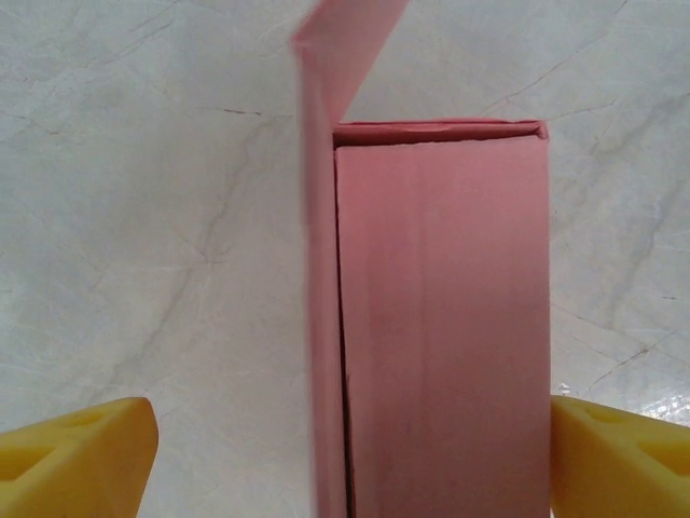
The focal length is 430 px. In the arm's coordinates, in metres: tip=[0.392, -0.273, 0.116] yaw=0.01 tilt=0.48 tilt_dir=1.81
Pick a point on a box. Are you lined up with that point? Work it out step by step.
Box: pixel (442, 324)
Spot straight below the gripper: (342, 420)
Offset right in the picture ≈ 0.020 m
Offset up in the picture ≈ 0.024 m
Picture right, in the arm's axes = (cos(yaw), sin(yaw)) = (cos(0.01), sin(0.01)) = (1.000, 0.010)
Picture up, in the arm's axes = (-sin(yaw), cos(yaw)) = (-0.010, 1.000)
Move = offset right * picture right + offset up * picture up = 0.020 * (1.000, 0.010) + 0.024 * (-0.010, 1.000) = (0.020, 0.024) m
New position = tip + move = (0.392, -0.273) + (0.020, 0.024) = (0.412, -0.249) m
Length of the move = sqrt(0.020^2 + 0.024^2) = 0.031 m
Lined up (within 0.02 m)? 0.031 >= 0.02, so no
